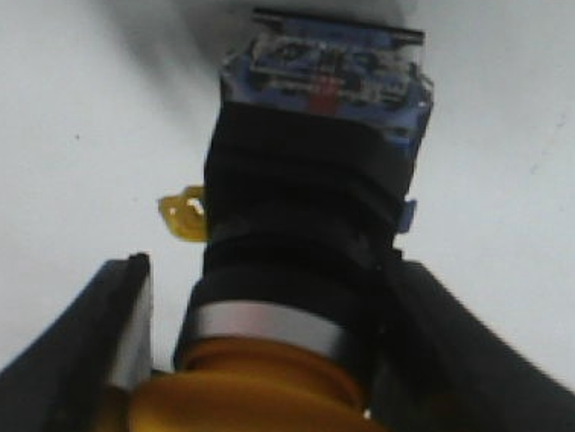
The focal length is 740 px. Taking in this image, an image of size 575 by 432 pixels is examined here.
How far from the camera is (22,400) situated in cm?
7.9

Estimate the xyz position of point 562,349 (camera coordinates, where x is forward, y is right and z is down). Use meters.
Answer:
(0.199, 0.070, 0.034)

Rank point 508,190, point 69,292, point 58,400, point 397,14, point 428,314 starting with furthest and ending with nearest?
point 69,292 → point 508,190 → point 397,14 → point 428,314 → point 58,400

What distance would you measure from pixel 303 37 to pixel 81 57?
0.055 meters

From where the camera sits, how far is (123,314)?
10.5cm

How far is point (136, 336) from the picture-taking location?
112 millimetres

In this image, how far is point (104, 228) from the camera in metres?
0.197

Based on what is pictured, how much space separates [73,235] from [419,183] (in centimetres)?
9.4

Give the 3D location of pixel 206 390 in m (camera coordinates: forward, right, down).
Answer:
(0.093, -0.010, 0.021)

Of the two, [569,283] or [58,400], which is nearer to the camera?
[58,400]

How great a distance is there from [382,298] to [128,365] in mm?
38

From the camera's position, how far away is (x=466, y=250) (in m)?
0.180

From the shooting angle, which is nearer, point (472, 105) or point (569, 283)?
point (472, 105)

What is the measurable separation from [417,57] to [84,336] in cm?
7.9

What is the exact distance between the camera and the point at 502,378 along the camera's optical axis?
85mm

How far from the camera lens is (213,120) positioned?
0.539 feet

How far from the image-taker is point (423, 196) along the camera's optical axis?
0.170 meters

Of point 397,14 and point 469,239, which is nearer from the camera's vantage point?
point 397,14

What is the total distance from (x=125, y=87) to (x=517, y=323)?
0.114 meters

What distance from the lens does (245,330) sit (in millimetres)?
100

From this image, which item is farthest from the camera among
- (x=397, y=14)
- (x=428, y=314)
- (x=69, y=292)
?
(x=69, y=292)

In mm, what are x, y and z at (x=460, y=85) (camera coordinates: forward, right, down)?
(148, 34, -26)
